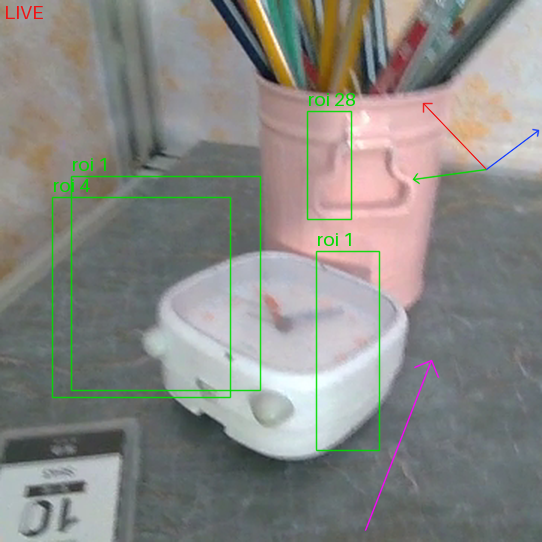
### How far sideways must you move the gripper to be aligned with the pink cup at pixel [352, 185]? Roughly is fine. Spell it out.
thirty-one millimetres right

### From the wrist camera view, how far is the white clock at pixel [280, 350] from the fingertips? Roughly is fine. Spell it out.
one hundred thirty millimetres

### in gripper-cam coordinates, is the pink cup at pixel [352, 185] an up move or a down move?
up

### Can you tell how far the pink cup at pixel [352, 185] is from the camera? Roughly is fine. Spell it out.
two hundred fifty-nine millimetres

